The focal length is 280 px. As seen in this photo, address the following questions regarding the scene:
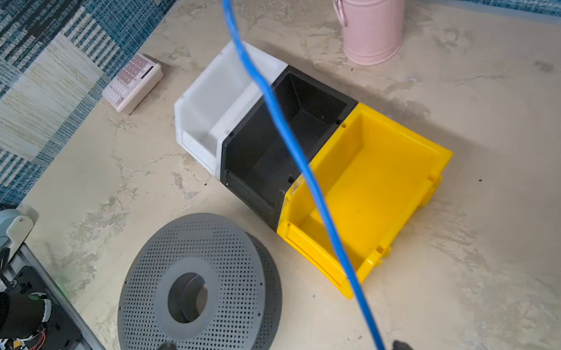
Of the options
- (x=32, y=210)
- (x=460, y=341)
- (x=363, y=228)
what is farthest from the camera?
(x=32, y=210)

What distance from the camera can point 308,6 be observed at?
574 millimetres

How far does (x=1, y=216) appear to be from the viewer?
52.9 cm

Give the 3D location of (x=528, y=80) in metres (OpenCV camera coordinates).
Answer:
(0.329, -0.115, 0.385)

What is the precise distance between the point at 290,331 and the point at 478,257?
0.236 m

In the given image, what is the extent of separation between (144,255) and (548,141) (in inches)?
20.68

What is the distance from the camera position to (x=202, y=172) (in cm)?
48.7

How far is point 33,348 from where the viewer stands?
0.430 m

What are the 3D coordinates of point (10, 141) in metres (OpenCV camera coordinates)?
(-0.575, -0.063, 0.621)

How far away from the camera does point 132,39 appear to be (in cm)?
74.5

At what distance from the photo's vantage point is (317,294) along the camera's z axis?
0.350 m

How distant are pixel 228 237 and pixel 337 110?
21.4cm

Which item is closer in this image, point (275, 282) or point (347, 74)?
point (275, 282)

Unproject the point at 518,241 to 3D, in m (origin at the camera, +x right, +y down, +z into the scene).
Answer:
(0.268, 0.071, 0.312)

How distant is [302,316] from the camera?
34.4cm

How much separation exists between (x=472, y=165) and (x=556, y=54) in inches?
7.44

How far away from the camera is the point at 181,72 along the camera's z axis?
609 mm

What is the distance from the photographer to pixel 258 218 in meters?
0.419

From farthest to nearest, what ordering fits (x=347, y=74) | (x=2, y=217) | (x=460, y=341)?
1. (x=2, y=217)
2. (x=347, y=74)
3. (x=460, y=341)

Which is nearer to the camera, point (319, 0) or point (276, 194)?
point (276, 194)

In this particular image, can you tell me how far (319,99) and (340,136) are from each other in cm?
8.6

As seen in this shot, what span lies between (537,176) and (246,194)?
358mm

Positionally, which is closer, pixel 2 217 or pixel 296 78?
pixel 296 78
